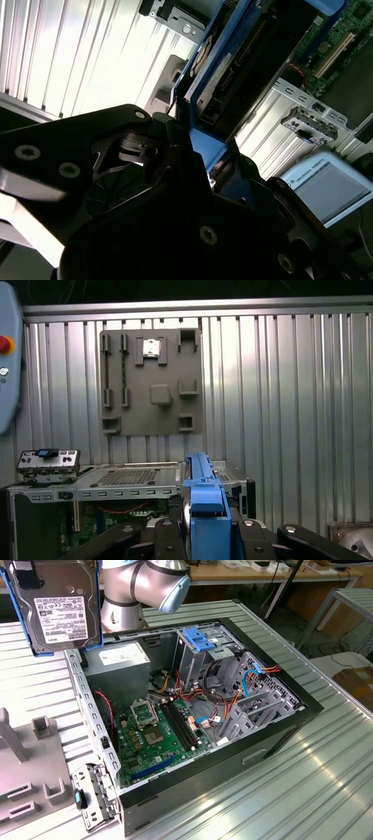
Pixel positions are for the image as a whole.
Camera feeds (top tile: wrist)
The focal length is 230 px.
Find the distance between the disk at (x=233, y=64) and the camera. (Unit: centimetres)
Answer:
Looks like 12.1 cm.
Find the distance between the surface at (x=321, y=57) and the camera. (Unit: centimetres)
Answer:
Looks like 41.7 cm.
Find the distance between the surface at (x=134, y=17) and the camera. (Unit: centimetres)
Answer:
Looks like 41.2 cm.
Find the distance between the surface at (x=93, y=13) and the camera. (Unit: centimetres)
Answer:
Looks like 41.0 cm.
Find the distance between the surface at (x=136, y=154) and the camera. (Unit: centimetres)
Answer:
Looks like 11.0 cm.
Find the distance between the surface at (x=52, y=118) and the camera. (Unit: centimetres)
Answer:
Looks like 52.1 cm.
